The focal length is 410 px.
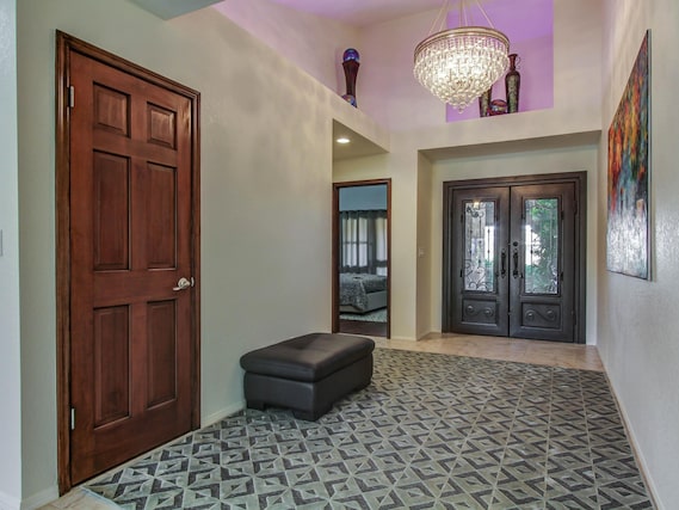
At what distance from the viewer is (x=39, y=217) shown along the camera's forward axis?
1858 millimetres

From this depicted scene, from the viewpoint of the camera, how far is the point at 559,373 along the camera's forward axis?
3850 millimetres

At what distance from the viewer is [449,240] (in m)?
5.83

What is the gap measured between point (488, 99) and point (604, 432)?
13.3 feet

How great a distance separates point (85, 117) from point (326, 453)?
7.03ft

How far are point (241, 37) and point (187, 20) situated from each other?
0.49 meters

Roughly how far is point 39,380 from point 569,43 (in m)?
5.56

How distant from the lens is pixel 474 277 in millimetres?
5743

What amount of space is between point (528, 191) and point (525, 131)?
1010 millimetres

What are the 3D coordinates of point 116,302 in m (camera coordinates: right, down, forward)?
(-1.15, 0.25, 2.17)

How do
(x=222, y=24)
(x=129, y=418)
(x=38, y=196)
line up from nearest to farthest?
(x=38, y=196)
(x=129, y=418)
(x=222, y=24)

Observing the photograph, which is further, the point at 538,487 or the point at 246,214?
the point at 246,214

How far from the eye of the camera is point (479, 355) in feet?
15.0

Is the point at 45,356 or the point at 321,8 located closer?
the point at 45,356

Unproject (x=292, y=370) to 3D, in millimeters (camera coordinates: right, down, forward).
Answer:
(-307, 771, 2756)

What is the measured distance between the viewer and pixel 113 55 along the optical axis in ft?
7.11

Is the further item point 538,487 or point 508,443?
point 508,443

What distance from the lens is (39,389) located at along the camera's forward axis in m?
1.86

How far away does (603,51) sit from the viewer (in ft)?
13.8

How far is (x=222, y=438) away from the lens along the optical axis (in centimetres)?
253

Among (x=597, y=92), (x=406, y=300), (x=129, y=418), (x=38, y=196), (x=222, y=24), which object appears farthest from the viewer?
(x=406, y=300)

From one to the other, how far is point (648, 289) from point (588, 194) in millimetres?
3519

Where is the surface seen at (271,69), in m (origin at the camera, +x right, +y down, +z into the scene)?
(-0.54, -1.47, 3.30)
